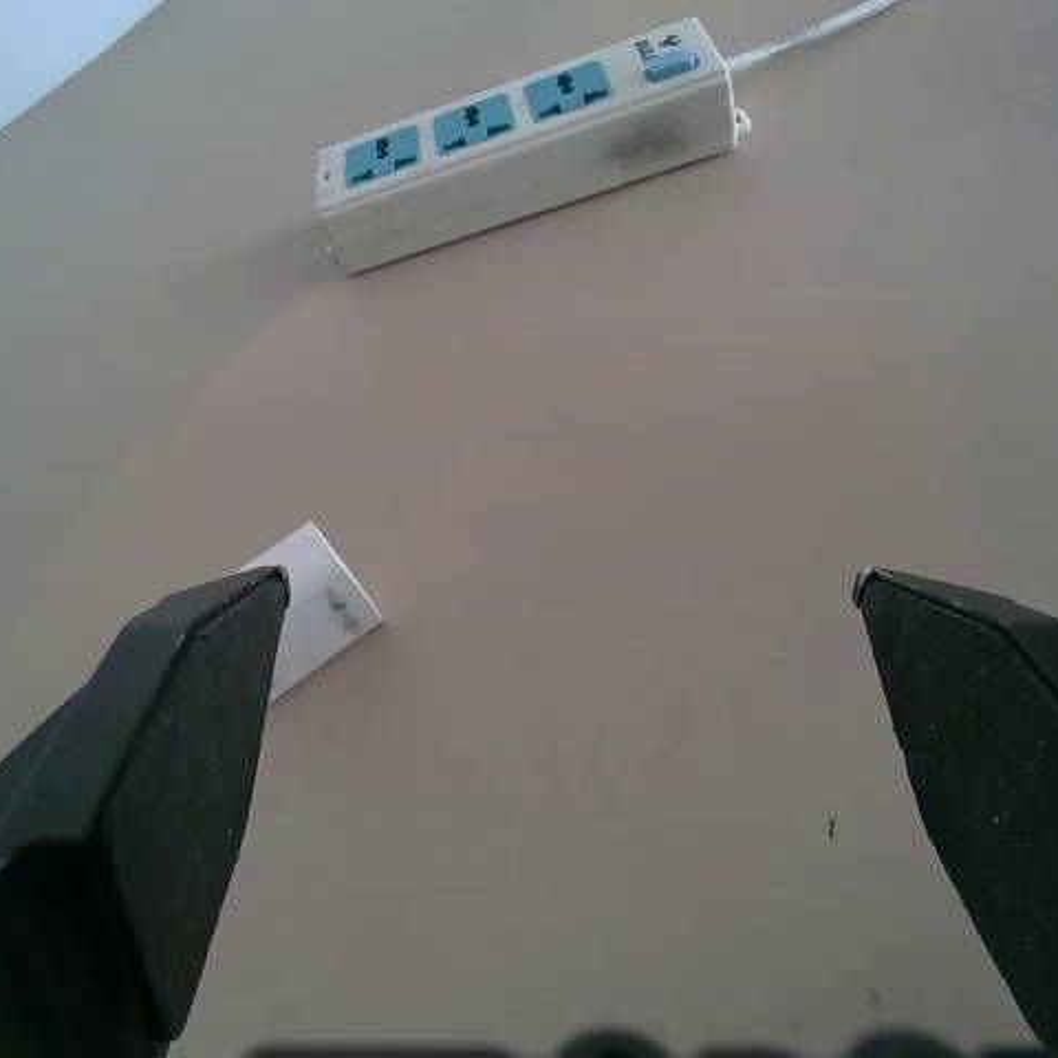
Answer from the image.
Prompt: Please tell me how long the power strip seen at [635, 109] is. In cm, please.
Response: That's around 17.5 cm.

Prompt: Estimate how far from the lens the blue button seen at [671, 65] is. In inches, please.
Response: Depth: 13.5 in.

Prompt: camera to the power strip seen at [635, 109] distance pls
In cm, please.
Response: About 34.6 cm from the camera.

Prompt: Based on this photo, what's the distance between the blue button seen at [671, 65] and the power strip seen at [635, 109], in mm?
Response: It comes to 22 mm.

